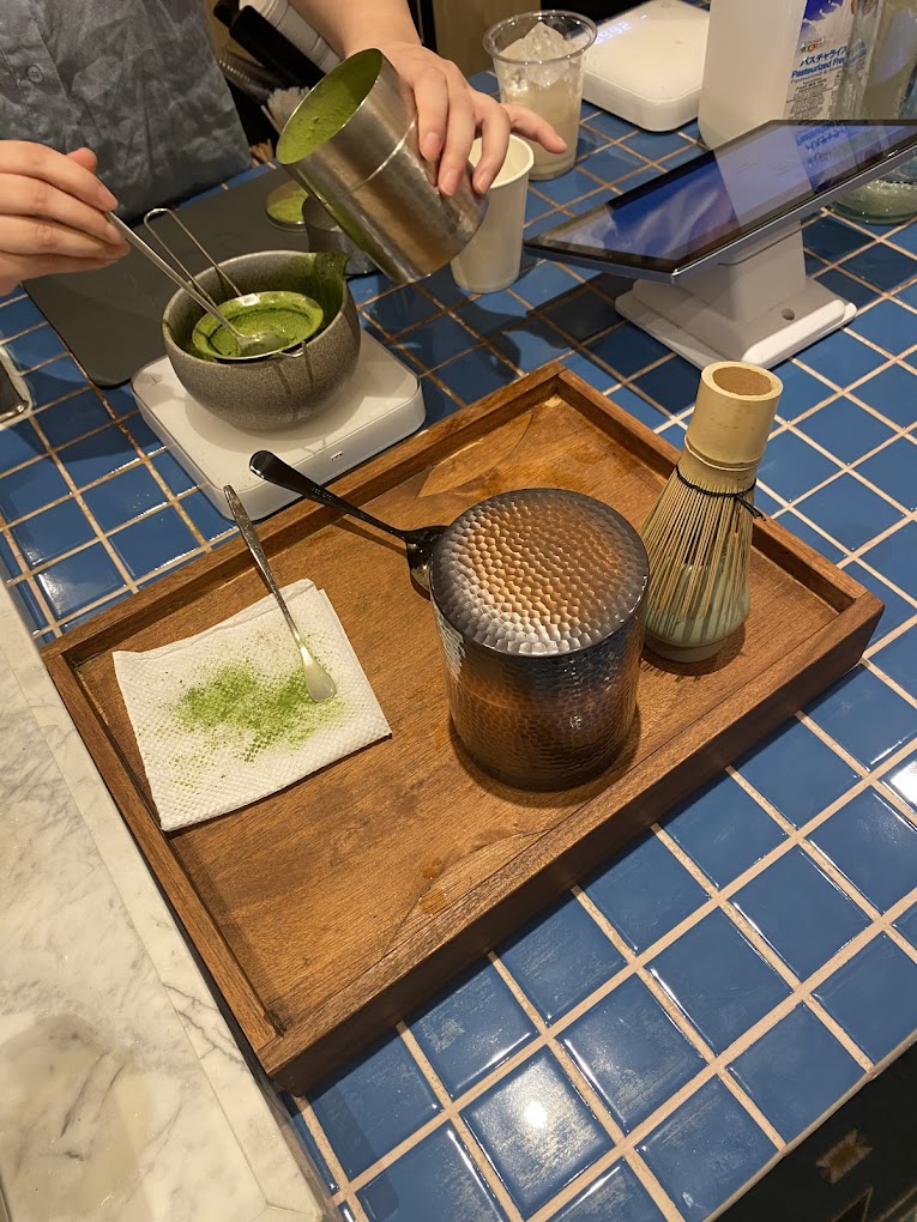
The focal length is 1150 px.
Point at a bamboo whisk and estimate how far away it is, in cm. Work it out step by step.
Position in the image: (710, 514)
Endpoints: (677, 659), (741, 363)
Size in the image = sqrt((741 - 677)**2 + (659 - 363)**2) = 303 px
True size ~ 11.9 cm
Depth = focal length * true size / size in the image = 1150 * 11.9 / 303 = 45.2 cm
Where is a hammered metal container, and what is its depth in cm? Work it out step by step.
Position in the image: (541, 634)
Endpoints: (536, 488), (546, 788)
Size in the image = sqrt((546 - 536)**2 + (788 - 488)**2) = 300 px
True size ~ 10.9 cm
Depth = focal length * true size / size in the image = 1150 * 10.9 / 300 = 41.8 cm
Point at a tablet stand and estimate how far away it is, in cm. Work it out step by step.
Position in the image: (740, 307)
Endpoints: (617, 312), (850, 302)
Size in the image = sqrt((850 - 617)**2 + (312 - 302)**2) = 233 px
True size ~ 13.0 cm
Depth = focal length * true size / size in the image = 1150 * 13.0 / 233 = 64.2 cm
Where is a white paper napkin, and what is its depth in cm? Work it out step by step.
Position in the image: (243, 708)
Endpoints: (143, 756), (356, 657)
Size in the image = sqrt((356 - 143)**2 + (756 - 657)**2) = 235 px
True size ~ 10.2 cm
Depth = focal length * true size / size in the image = 1150 * 10.2 / 235 = 49.9 cm
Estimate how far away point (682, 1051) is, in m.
0.429
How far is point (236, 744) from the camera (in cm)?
49.4
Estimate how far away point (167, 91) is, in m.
0.777
